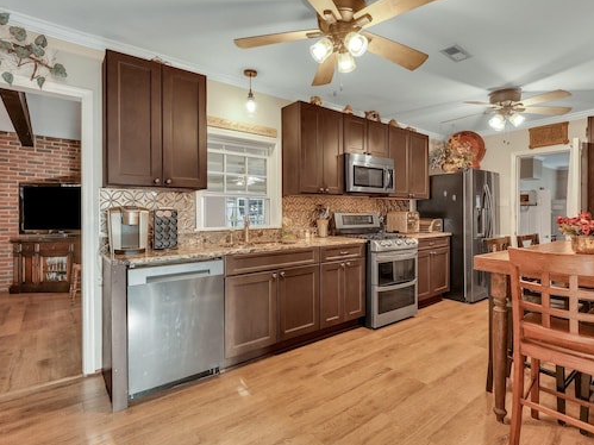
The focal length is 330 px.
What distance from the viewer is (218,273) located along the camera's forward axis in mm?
2582

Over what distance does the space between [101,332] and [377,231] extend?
3.28 metres

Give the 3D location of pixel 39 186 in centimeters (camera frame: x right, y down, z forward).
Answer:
(-401, -58, 543)

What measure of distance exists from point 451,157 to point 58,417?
17.1ft

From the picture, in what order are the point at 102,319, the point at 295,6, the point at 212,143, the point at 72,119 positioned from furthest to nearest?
the point at 72,119 → the point at 212,143 → the point at 102,319 → the point at 295,6

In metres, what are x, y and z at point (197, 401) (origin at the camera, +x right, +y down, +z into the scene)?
(-0.66, 1.19, 2.30)

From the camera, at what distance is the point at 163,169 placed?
2701mm

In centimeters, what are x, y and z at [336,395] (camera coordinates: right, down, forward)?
(27, 118, 230)

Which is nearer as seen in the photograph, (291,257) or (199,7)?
(199,7)

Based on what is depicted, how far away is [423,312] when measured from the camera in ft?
13.4

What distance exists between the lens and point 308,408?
2162 mm

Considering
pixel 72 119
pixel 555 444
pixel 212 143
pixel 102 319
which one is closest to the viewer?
pixel 555 444

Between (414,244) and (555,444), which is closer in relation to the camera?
(555,444)

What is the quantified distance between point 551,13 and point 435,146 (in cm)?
345

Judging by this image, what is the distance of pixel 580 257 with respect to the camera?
137 cm

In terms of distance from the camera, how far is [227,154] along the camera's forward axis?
347cm

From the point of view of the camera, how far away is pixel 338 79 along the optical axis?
11.1 feet

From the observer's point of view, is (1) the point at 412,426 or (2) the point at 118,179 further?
(2) the point at 118,179

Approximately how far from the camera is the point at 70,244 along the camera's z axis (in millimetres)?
5579

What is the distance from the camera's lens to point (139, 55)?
286 cm

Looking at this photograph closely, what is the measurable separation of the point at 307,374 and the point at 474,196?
334 cm

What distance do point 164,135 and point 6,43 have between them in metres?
1.12

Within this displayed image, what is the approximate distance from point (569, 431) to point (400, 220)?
115 inches
